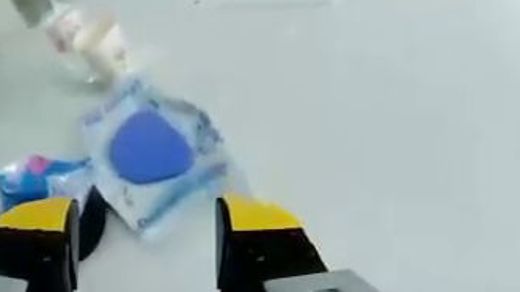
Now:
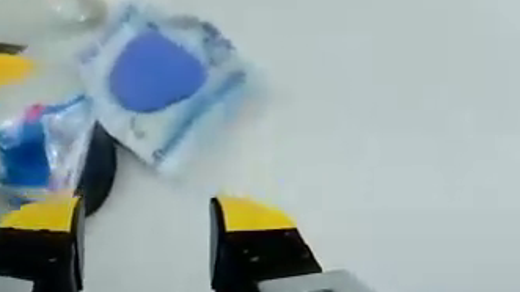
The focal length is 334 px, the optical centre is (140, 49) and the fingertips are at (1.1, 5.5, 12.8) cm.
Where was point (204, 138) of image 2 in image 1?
[184, 214]
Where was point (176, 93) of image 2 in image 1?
[166, 171]
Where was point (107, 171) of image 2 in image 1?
[98, 223]
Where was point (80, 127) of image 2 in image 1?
[79, 188]
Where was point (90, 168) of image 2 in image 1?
[84, 217]
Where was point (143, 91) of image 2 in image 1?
[137, 163]
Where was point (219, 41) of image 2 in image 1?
[209, 131]
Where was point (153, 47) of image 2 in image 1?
[150, 125]
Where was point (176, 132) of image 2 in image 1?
[161, 207]
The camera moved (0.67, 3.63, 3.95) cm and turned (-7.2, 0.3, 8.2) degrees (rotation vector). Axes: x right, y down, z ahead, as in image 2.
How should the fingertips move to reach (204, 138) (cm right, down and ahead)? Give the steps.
Same point in image 1: (184, 214)
Lens distortion: too large to triangulate
Depth by eye ≈ 23.5 cm
Right of the camera ≈ 4.7 cm
Down from the camera ≈ 6.5 cm
From the fingertips = (right, down, depth) − fingertips = (4.7, 6.5, 23.5) − (1.1, 5.5, 12.8) = (3.6, 1.0, 10.7) cm
Is that point where the fingertips would close? no
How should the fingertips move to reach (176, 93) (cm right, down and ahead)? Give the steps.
Same point in image 1: (166, 171)
Lens distortion: too large to triangulate
Depth by eye ≈ 26.3 cm
Right of the camera = (x − centre x) × depth / focal length = (176 − 140) × 26.3 / 334 = 2.8 cm
Down from the camera = (y − centre y) × depth / focal length = (93 − 49) × 26.3 / 334 = 3.5 cm
From the fingertips = (right, down, depth) − fingertips = (2.8, 3.5, 26.3) − (1.1, 5.5, 12.8) = (1.7, -2.0, 13.5) cm
Is that point where the fingertips would close? no
